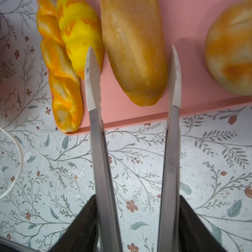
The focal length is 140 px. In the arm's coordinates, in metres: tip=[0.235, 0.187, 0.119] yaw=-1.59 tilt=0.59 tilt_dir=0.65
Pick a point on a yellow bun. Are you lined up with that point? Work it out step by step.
Yellow bun: pixel (79, 32)
Where the gripper would land: (136, 203)
Offset right in the picture ~ -0.104 m
Offset up in the picture ~ 0.158 m
Picture right, in the arm's axes = (cos(yaw), sin(yaw)) = (cos(-1.59), sin(-1.59)) = (-0.019, -1.000)
Picture up, in the arm's axes = (-sin(yaw), cos(yaw)) = (1.000, -0.019)
Move = offset right * picture right + offset up * picture up = -0.104 * (-0.019, -1.000) + 0.158 * (1.000, -0.019) = (0.160, 0.101) m
New position = tip + move = (0.235, 0.187) + (0.160, 0.101) = (0.395, 0.288) m
Length of the move = sqrt(0.160**2 + 0.101**2) = 0.189 m
Lined up (within 0.02 m)? 0.189 >= 0.02, so no
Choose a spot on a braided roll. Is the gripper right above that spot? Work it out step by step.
Braided roll: pixel (62, 91)
Where the gripper would land: (136, 203)
Offset right in the picture ~ -0.147 m
Offset up in the picture ~ 0.091 m
Picture right, in the arm's axes = (cos(yaw), sin(yaw)) = (cos(-1.59), sin(-1.59)) = (-0.019, -1.000)
Picture up, in the arm's axes = (-sin(yaw), cos(yaw)) = (1.000, -0.019)
Move = offset right * picture right + offset up * picture up = -0.147 * (-0.019, -1.000) + 0.091 * (1.000, -0.019) = (0.094, 0.145) m
New position = tip + move = (0.235, 0.187) + (0.094, 0.145) = (0.329, 0.332) m
Length of the move = sqrt(0.094**2 + 0.145**2) = 0.173 m
Lined up (within 0.02 m)? 0.173 >= 0.02, so no
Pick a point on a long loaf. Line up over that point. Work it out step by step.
Long loaf: pixel (134, 50)
Where the gripper would land: (136, 203)
Offset right in the picture ~ -0.021 m
Offset up in the picture ~ 0.118 m
Picture right, in the arm's axes = (cos(yaw), sin(yaw)) = (cos(-1.59), sin(-1.59)) = (-0.019, -1.000)
Picture up, in the arm's axes = (-sin(yaw), cos(yaw)) = (1.000, -0.019)
Move = offset right * picture right + offset up * picture up = -0.021 * (-0.019, -1.000) + 0.118 * (1.000, -0.019) = (0.118, 0.019) m
New position = tip + move = (0.235, 0.187) + (0.118, 0.019) = (0.353, 0.206) m
Length of the move = sqrt(0.118**2 + 0.019**2) = 0.120 m
Already lined up (within 0.02 m)? 0.120 >= 0.02, so no
